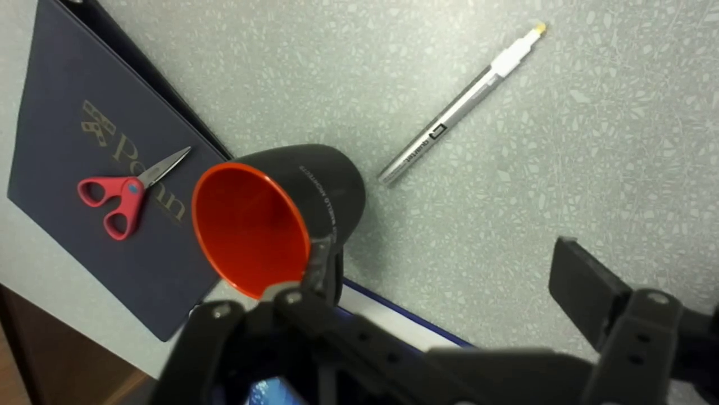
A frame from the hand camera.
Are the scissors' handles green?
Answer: No, the scissors' handles are red.
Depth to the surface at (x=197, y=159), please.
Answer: It's roughly 347 mm from the lens.
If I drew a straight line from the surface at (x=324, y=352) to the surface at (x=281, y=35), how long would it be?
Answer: 243 mm
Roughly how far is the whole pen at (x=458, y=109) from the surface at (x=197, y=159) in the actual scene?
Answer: I'd say 222 mm.
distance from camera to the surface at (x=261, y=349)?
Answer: Close to 113 mm.
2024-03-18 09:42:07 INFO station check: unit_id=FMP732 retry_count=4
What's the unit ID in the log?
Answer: FMP732
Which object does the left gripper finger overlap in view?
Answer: Mug
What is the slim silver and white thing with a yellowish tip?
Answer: a paint marker
